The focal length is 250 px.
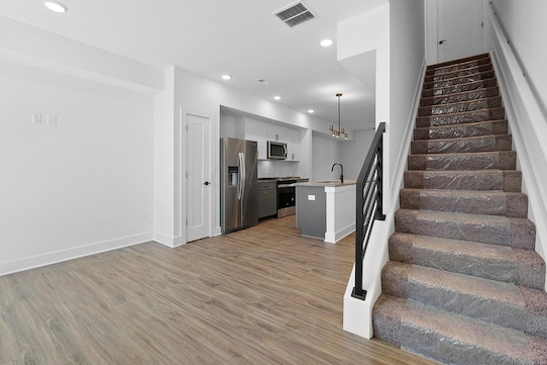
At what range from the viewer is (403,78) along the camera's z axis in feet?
9.62

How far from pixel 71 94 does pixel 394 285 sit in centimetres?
440

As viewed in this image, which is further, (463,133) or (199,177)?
(199,177)

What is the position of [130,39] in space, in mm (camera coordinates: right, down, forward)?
(-1787, -1790, 3134)

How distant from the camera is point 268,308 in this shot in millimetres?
2168

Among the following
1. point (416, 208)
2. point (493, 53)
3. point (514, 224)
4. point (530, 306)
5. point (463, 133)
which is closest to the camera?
point (530, 306)

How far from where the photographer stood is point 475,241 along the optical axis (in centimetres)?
199

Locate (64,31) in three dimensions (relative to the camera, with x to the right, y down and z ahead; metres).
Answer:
(-2.44, -1.76, 2.92)

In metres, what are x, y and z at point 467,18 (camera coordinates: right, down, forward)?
(4.05, -3.42, 5.16)

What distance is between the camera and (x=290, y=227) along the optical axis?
202 inches

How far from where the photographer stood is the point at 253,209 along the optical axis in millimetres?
5361

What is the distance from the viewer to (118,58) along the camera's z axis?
11.6 feet

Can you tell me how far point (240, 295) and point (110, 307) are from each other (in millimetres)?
1117

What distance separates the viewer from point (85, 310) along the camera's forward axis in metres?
2.19

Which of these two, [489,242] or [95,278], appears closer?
[489,242]

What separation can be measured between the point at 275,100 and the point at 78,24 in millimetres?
3849

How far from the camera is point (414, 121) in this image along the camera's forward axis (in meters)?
3.34

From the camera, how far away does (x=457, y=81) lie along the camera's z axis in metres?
3.93

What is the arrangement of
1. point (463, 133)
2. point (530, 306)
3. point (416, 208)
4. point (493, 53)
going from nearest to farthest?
1. point (530, 306)
2. point (416, 208)
3. point (463, 133)
4. point (493, 53)

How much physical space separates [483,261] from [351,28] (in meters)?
2.45

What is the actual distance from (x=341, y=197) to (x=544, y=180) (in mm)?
2616

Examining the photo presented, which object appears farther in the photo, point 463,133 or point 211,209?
point 211,209

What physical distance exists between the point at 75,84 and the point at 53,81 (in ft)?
0.74
